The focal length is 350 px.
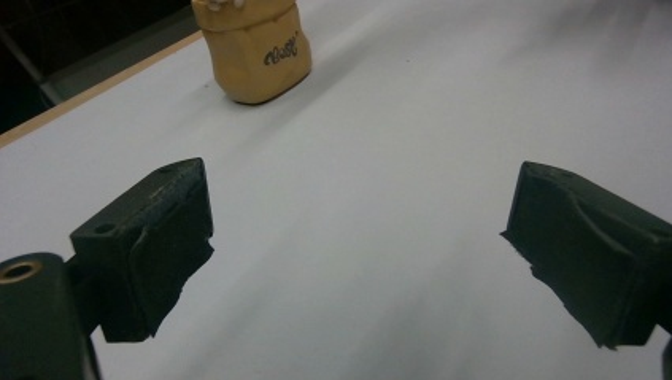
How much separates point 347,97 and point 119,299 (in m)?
0.227

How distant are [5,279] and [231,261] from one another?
11.4cm

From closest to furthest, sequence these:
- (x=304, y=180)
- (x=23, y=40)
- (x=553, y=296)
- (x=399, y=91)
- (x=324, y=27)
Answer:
1. (x=553, y=296)
2. (x=304, y=180)
3. (x=399, y=91)
4. (x=324, y=27)
5. (x=23, y=40)

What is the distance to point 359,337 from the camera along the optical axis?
135 mm

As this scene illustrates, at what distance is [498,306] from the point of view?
13.4 centimetres

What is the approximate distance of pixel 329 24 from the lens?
387mm

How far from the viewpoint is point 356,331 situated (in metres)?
0.137

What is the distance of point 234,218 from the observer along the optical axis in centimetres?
19.6

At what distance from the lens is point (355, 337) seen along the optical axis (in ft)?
0.445

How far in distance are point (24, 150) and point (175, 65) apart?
0.166m

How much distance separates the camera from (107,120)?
1.061ft

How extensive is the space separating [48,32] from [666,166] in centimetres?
184.8

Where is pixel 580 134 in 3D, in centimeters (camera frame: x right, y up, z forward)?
(13.8, 3.1, 19.4)

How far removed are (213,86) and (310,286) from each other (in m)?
0.248

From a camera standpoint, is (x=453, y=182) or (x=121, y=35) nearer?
(x=453, y=182)

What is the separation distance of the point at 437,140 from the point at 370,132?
0.044 meters

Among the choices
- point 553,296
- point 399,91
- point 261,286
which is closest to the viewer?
point 553,296

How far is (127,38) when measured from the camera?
1531mm

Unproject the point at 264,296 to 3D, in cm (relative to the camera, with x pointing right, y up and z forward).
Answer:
(-3.3, -4.8, 15.7)

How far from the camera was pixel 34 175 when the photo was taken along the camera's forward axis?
273mm

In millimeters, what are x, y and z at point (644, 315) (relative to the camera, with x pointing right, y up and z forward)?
(57, -23, 63)

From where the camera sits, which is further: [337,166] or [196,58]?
[196,58]
